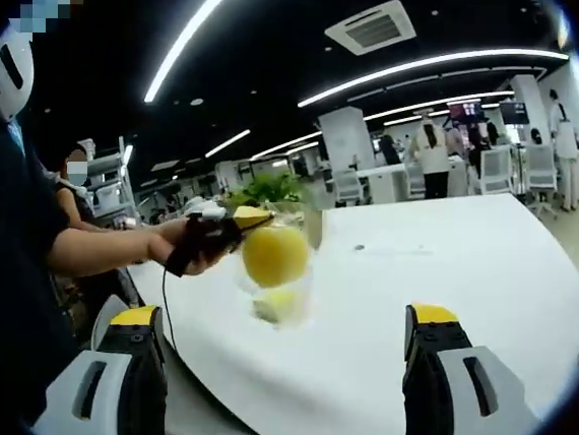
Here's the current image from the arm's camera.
What distance separates the spot at (293, 168) from the camera? Answer: 5.46 meters
How much more depth does the spot at (231, 257) have than the spot at (387, 300)? Answer: 0.55 meters
dist the spot at (231, 257) to the spot at (205, 381)? Answer: 0.68 meters
what is distance of the spot at (300, 160) to the camera Answer: 5.45 meters
Quick one: depth of the spot at (205, 381)? Answer: 0.27 meters
I want to know how far the spot at (375, 117) is from the camera. Answer: 5.44 meters
I want to know how far the spot at (368, 199) is from the camera. Answer: 3.47 meters
